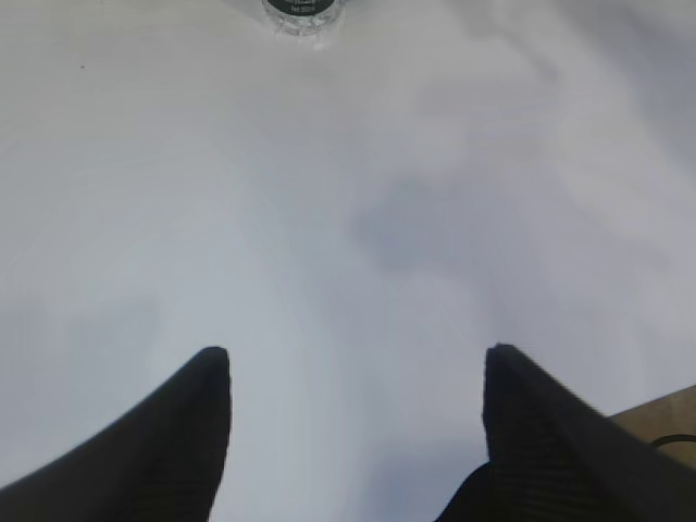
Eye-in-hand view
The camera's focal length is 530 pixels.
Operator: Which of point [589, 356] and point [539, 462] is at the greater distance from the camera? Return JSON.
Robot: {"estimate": "point [589, 356]"}
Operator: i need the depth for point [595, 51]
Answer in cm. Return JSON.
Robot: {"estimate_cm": 42.9}
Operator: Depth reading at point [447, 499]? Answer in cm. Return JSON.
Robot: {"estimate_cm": 33.3}
